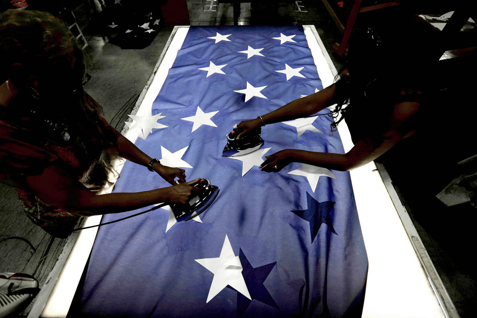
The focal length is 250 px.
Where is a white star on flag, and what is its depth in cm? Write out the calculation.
Location: (225, 271)
Edges: (225, 234), (250, 299)
Size in the image = sqrt((250 - 225)^2 + (299 - 234)^2) = 70 px
Real size: about 28.0 cm
Distance from the camera = focal length * real size / size in the image = 250 * 28.0 / 70 = 100.0 cm
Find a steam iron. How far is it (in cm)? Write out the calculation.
Location: (196, 201)
Edges: (175, 219), (215, 185)
Size in the image = sqrt((215 - 175)^2 + (219 - 185)^2) = 52 px
Real size: about 23.4 cm
Distance from the camera = focal length * real size / size in the image = 250 * 23.4 / 52 = 112.5 cm
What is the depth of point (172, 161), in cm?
130.1
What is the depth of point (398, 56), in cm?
85.9
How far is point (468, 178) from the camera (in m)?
1.16
